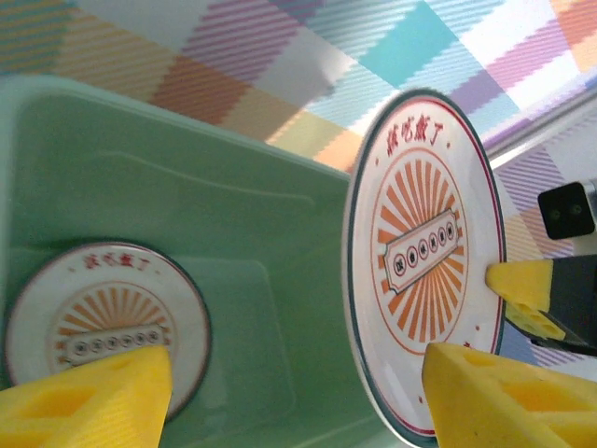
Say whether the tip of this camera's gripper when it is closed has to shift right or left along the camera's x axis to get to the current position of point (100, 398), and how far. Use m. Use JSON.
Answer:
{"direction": "left", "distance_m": 0.035}

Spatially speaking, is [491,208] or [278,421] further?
[278,421]

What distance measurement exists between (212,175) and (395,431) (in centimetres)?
24.5

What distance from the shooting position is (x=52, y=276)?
311mm

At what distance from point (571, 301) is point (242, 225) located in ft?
0.997

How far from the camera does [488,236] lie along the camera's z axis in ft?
0.816

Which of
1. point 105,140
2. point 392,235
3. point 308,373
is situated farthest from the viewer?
point 308,373

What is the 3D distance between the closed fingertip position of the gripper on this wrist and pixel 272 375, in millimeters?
387

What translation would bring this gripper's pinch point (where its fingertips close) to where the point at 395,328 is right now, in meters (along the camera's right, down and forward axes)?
(0.048, 0.013, 0.080)

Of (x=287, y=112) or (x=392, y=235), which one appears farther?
(x=287, y=112)

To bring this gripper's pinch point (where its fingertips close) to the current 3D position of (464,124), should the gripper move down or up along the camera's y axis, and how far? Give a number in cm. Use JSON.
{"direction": "up", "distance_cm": 9.5}

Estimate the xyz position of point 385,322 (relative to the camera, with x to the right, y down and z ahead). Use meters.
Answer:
(0.042, 0.044, 0.167)

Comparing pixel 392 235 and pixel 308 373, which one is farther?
pixel 308 373

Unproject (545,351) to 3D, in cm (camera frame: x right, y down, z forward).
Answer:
(43.9, 22.0, 63.1)

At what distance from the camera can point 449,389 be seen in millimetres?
79

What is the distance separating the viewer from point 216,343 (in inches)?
16.45

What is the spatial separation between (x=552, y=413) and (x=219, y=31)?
363 mm

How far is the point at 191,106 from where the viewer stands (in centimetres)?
40.9

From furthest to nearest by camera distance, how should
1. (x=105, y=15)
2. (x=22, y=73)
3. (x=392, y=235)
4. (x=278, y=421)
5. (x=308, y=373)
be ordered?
(x=308, y=373) > (x=278, y=421) > (x=22, y=73) > (x=105, y=15) > (x=392, y=235)

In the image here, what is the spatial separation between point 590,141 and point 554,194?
456mm

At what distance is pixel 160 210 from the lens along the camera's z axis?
1.133ft

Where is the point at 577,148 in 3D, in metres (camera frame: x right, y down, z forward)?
(0.492, -0.132, 0.626)

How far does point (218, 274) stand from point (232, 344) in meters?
0.088

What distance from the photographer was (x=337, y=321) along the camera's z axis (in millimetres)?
431

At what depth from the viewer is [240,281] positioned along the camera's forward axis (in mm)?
483

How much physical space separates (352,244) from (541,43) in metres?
0.505

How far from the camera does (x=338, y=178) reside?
391 millimetres
